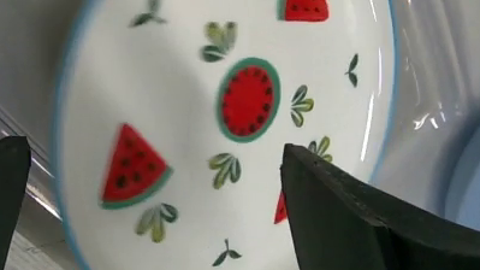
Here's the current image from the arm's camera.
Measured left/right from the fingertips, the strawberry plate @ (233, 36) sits three centimetres right.
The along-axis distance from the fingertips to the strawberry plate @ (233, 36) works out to eight centimetres.
